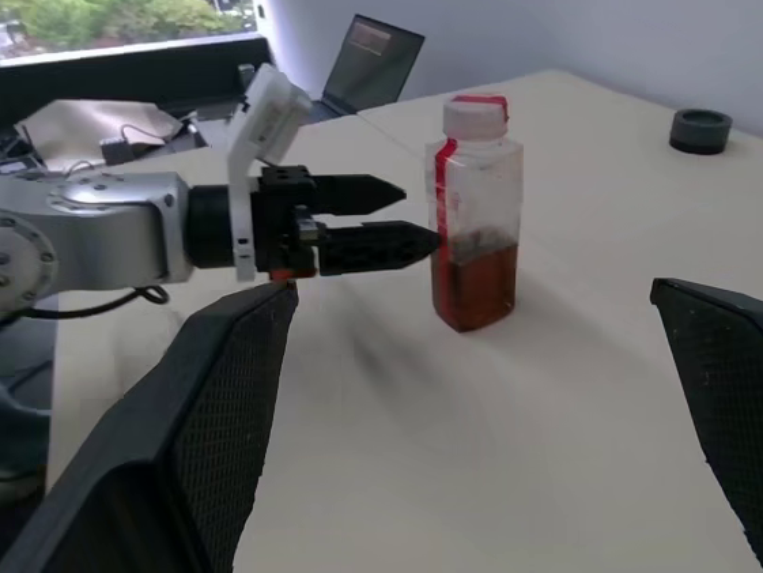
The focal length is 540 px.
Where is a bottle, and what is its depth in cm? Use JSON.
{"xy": [472, 168], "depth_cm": 30.9}
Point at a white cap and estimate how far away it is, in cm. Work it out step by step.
Pixel: (472, 116)
Endpoints: (444, 117), (506, 117)
Apparent span = 506 − 444 = 62 px
Physical span ≈ 3.6 cm
Depth = focal length × physical span ÷ apparent span = 540 × 3.6 ÷ 62 = 31.4 cm
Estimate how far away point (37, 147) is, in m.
1.371
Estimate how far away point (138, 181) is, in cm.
29.5
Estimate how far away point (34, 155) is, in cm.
137.3
